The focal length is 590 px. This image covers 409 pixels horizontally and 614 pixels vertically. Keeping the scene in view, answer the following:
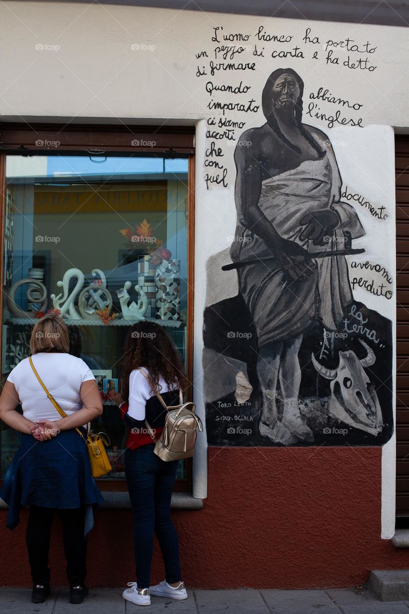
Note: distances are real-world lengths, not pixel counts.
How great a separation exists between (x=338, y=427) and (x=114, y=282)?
214 cm

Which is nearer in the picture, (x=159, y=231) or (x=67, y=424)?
(x=67, y=424)

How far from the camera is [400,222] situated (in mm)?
4945

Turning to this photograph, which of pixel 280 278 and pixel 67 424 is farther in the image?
pixel 280 278

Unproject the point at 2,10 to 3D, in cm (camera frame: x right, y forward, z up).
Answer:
(-159, 468, 234)

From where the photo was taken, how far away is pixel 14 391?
4152mm

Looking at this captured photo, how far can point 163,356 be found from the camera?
414 centimetres

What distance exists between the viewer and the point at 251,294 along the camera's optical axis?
470 centimetres

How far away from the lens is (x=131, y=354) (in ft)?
13.8

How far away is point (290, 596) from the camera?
4395 mm

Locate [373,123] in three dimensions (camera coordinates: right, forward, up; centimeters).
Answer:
(137, 480, 148)

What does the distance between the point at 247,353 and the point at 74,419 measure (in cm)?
144

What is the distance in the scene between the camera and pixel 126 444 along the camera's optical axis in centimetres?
417

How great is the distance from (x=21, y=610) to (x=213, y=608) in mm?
1300

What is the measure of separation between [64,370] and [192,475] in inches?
55.1

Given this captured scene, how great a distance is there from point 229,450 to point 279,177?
2.19 m

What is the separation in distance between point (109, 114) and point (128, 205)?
2.41 ft

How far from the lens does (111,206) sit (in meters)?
4.98

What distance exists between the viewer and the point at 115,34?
186 inches

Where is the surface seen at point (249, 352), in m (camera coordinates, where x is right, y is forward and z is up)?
(0.35, 4.67, -0.36)
